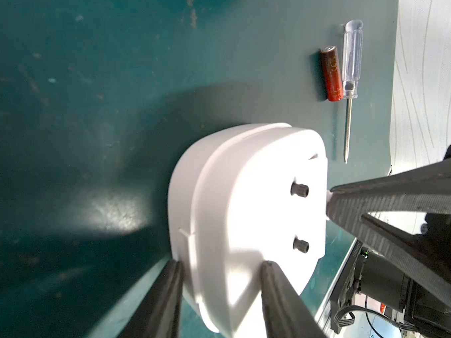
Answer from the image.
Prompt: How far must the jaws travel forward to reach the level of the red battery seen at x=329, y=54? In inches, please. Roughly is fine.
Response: Something like 6 inches.

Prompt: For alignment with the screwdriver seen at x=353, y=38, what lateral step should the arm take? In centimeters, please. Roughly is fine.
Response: 13 centimeters right, roughly.

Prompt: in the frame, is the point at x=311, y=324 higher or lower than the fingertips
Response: In the frame, the point at x=311, y=324 appears lower than the fingertips.

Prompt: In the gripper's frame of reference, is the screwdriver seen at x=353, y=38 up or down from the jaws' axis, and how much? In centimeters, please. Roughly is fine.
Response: The gripper should go 8 centimeters up.

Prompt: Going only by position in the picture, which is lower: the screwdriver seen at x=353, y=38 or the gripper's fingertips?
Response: In the picture, the gripper's fingertips appear lower than the screwdriver seen at x=353, y=38.

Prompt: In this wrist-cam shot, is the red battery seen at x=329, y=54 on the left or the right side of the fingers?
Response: It's right for the red battery seen at x=329, y=54.

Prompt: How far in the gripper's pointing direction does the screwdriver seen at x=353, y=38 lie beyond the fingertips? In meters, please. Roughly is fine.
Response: I'd say 0.19 meters.

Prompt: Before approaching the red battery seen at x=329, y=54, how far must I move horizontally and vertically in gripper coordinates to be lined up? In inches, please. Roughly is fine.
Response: Shift 4 inches right and 3 inches up.

